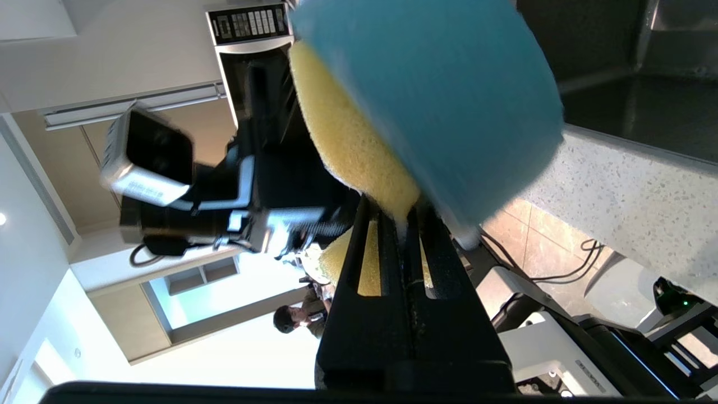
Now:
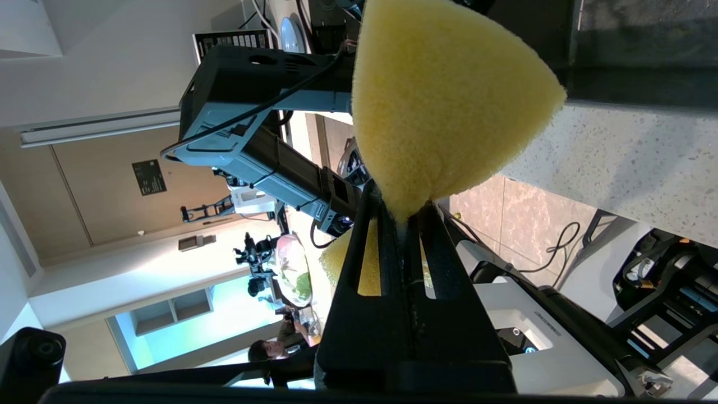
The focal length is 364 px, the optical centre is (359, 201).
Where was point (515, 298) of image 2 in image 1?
[556, 344]
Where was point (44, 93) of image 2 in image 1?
[63, 75]
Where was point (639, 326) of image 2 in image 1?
[681, 339]
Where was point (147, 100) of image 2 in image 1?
[165, 79]
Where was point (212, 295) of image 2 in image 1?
[239, 260]
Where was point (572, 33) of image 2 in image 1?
[643, 32]
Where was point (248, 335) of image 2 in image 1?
[275, 299]
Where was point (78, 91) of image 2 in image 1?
[96, 72]
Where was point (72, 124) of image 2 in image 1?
[93, 105]
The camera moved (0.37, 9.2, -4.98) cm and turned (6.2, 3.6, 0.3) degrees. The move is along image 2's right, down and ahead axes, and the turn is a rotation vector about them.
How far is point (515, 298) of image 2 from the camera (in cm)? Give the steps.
Same point in image 1: (556, 344)
Lens distortion: small
With the camera's turn undone = (556, 344) rotated by (-6.2, -3.6, -0.3) degrees = (537, 385)
Disparity in y = 385 - 298 = 87 px
Pixels from centre = 385 - 201 = 184 px
Depth = (focal length * move down - pixels from centre * move ahead) / disparity = (364 * 9.2 - 184 * (-4.98)) / 87 = (3348.8 - (-916.32)) / 87 = 4265.12 / 87 = 49.0 cm
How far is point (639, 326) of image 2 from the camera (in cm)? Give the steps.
Same point in image 1: (681, 339)
Lens distortion: small
With the camera's turn undone = (681, 339) rotated by (-6.2, -3.6, -0.3) degrees = (657, 376)
Disparity in y = 376 - 326 = 50 px
Pixels from centre = 376 - 201 = 175 px
Depth = (focal length * move down - pixels from centre * move ahead) / disparity = (364 * 9.2 - 175 * (-4.98)) / 50 = (3348.8 - (-871.5)) / 50 = 4220.3 / 50 = 84.4 cm
